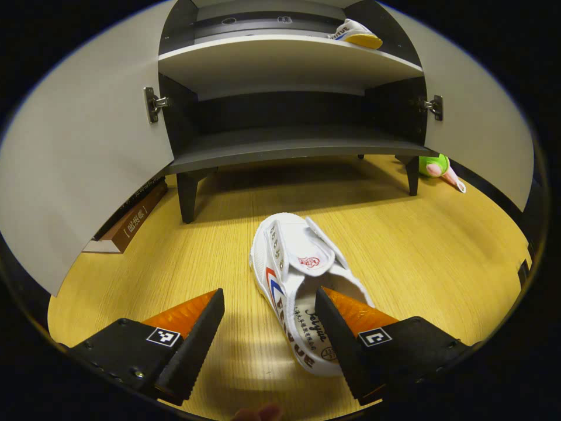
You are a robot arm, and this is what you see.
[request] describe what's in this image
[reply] A wide-angle gripper view of a white shoe on a light wood-look surface between two black and orange fingers, facing a dark-framed cabinet with pale doors and another shoe on an upper shelf.
[request] Depth estimate for the pale grey shoe cabinet located at column 288, row 146, please. (in metres)
[reply] 0.251
[request] Straight-line distance, the point at column 293, row 116 to the pale grey shoe cabinet located at column 288, row 146? (in metres)
[reply] 0.280
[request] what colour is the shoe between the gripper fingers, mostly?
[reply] Mostly white
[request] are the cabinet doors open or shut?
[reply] Both open
